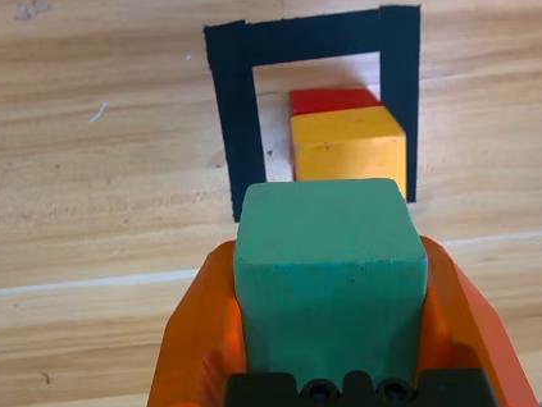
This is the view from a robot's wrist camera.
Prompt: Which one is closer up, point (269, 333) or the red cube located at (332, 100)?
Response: point (269, 333)

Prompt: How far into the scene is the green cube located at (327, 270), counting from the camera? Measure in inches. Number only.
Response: 4.1

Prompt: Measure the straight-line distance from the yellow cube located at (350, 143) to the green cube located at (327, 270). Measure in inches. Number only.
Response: 3.5

